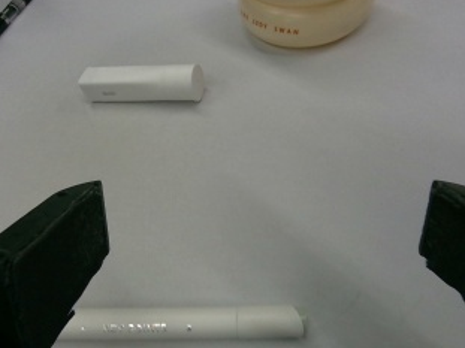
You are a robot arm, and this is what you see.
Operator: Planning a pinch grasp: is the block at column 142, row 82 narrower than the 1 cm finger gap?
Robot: No
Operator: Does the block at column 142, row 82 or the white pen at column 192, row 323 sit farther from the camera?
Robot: block
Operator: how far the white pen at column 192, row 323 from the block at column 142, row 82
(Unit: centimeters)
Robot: 15.6
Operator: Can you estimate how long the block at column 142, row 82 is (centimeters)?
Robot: 9.1
